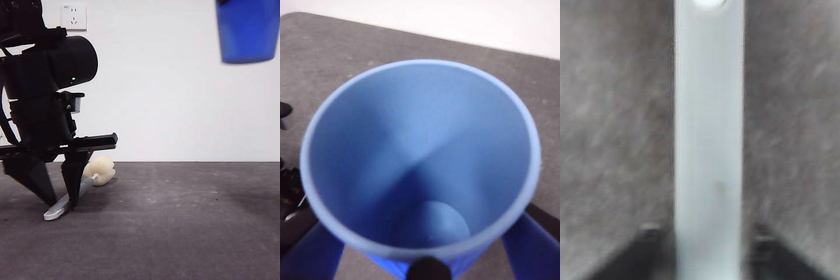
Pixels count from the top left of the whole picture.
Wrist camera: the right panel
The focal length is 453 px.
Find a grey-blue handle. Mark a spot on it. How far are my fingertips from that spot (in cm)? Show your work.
Where the fingertips would meet: at (706, 239), depth ≈ 13.3 cm
Grey-blue handle: at (709, 157), depth ≈ 12.0 cm
Ahead = object depth - fingertip depth = 12.0 - 13.3 = -1.3 cm
Right of the fingertips ≈ 0.1 cm
Down from the fingertips ≈ -2.4 cm
Straight-line distance = √(ahead² + right² + down²) = √((-1.3)² + 0.1² + (-2.4)²) = 2.7 cm
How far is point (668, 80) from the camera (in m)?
0.14
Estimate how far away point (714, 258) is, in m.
0.12
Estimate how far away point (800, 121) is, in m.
0.14
